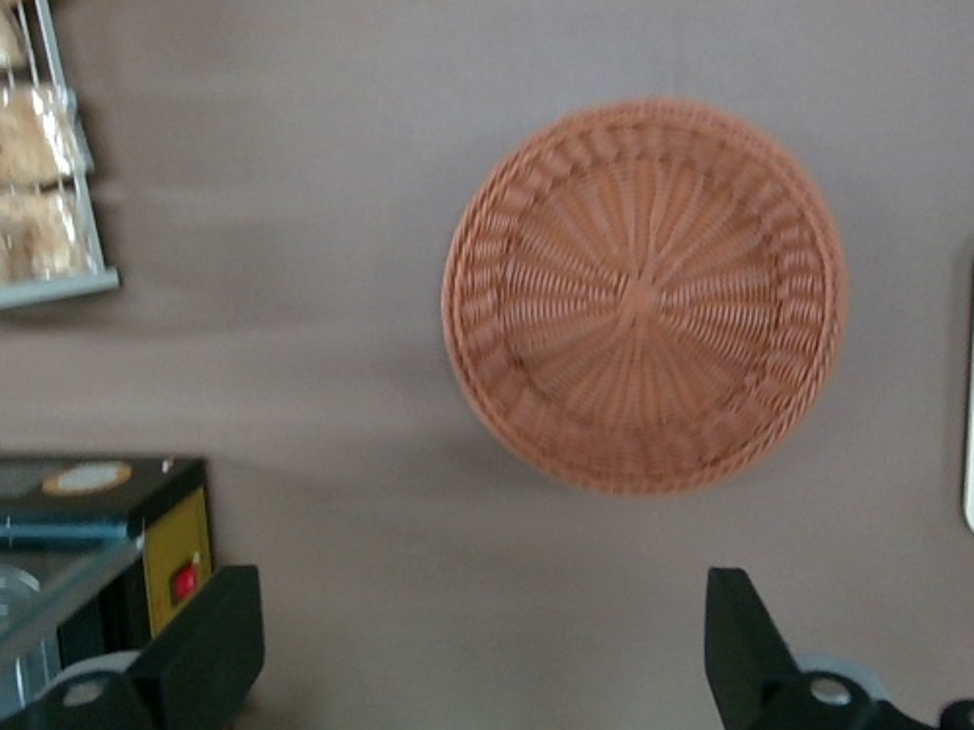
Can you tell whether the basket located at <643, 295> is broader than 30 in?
No.
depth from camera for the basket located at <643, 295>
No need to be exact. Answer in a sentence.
From the lens, the basket located at <643, 295> is about 59 cm away.
